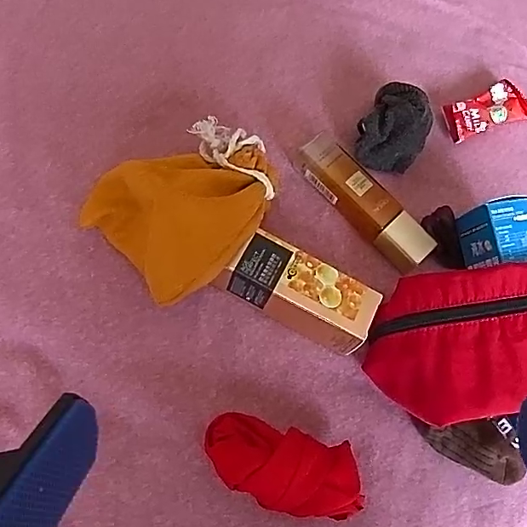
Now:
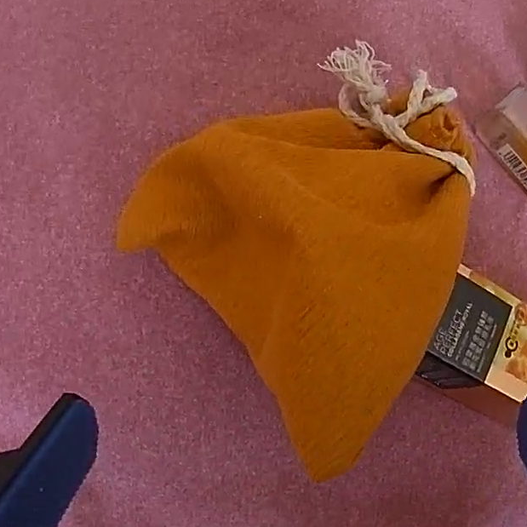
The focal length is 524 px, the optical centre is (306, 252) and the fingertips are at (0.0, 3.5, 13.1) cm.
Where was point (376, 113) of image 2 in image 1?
[214, 153]
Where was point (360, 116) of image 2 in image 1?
[208, 155]
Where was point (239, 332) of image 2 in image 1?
[144, 274]
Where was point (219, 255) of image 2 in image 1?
[131, 229]
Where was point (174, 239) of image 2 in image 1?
[106, 220]
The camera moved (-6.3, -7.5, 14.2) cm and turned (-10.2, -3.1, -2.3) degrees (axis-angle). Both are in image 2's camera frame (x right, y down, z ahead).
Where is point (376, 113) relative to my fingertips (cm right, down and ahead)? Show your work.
In image 1: (214, 153)
Lens distortion: small
Corrected for the turn = (214, 153) rotated by (10.2, 3.1, 2.3) degrees = (245, 50)
Shift in x = 245 − 376 = -131 px
Pixels from centre = 245 − 306 = -61 px
Depth = (focal length × move right − pixels from centre × move ahead) / shift = (524 × (-6.3) − (-61) × 14.2) / (-131) = (-3301.2 − (-866.2)) / (-131) = -2435 / (-131) = 18.6 cm
Right of the camera ≈ 2.6 cm
Down from the camera ≈ -5.0 cm
Offset = (right, down, depth) − fingertips = (2.6, -5.0, 18.6) − (0.0, 3.5, 13.1) = (2.6, -8.5, 5.5) cm
Between the fingers? no
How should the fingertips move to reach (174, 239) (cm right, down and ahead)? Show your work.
In image 1: (106, 220)
Lens distortion: significant, but it mostly cancels in the depth
Corrected for the turn = (106, 220) rotated by (10.2, 3.1, 2.3) degrees = (136, 118)
Shift in y = 118 − 239 = -121 px
Pixels from centre = 118 − 252 = -134 px
Depth = (focal length × move down − pixels from centre × move ahead) / shift = (524 × (-7.5) − (-134) × 14.2) / (-121) = (-3930 − (-1902.8)) / (-121) = -2027.2 / (-121) = 16.8 cm
Right of the camera = (x − centre x) × depth / focal length = (174 − 306) × 16.8 / 524 = -4.2 cm
Down from the camera = (y − centre y) × depth / focal length = (239 − 252) × 16.8 / 524 = -0.4 cm
Offset = (right, down, depth) − fingertips = (-4.2, -0.4, 16.8) − (0.0, 3.5, 13.1) = (-4.2, -3.9, 3.7) cm
Between the fingers? no
